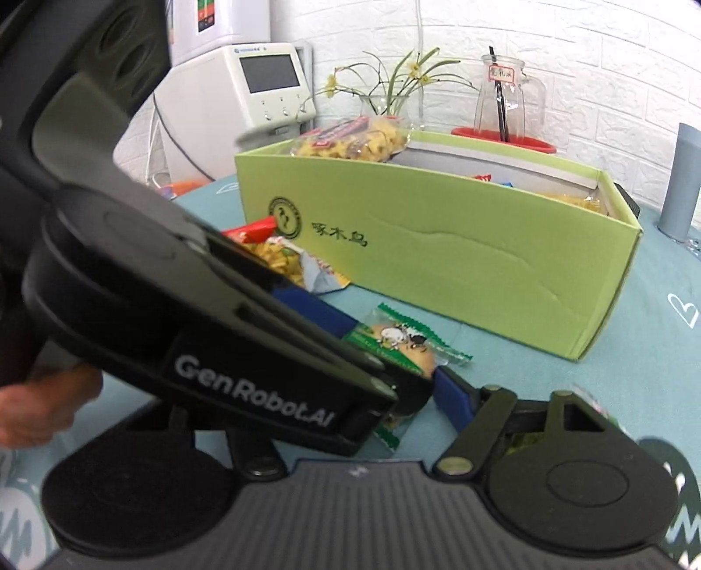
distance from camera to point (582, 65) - 39 centimetres
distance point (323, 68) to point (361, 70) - 11 centimetres
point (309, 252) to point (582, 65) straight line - 61 centimetres
